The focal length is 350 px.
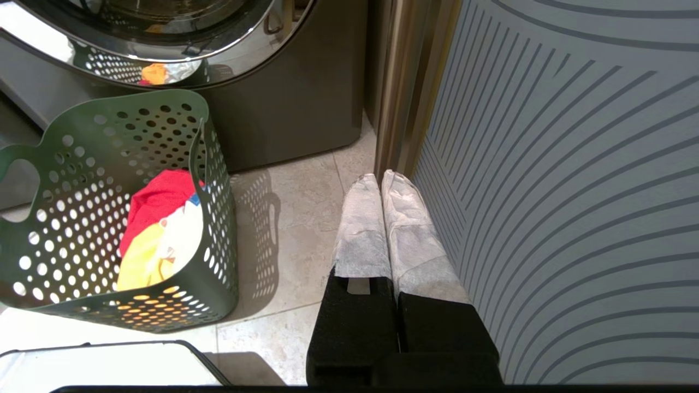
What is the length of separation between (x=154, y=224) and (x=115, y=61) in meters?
0.313

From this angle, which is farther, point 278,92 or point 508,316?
point 278,92

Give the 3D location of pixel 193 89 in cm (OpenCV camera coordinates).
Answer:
(-29.2, -19.9, 66.0)

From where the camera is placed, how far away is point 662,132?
0.155m

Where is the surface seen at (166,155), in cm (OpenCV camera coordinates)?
(-39.1, -8.7, 75.1)

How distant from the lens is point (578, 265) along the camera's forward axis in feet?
0.723

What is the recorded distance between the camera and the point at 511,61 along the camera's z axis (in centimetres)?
24.4

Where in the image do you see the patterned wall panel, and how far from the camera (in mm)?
[573, 164], 208 mm

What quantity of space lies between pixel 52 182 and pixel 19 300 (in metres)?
0.201

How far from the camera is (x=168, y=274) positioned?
2.210ft

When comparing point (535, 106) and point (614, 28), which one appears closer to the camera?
point (614, 28)

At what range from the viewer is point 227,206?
700 millimetres

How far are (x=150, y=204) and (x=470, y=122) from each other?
701 millimetres

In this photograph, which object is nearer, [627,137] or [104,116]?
[627,137]

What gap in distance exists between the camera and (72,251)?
59.0cm

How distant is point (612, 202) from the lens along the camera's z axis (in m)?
0.188

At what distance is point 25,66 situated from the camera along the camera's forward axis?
57.4 cm

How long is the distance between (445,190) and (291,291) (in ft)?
1.543
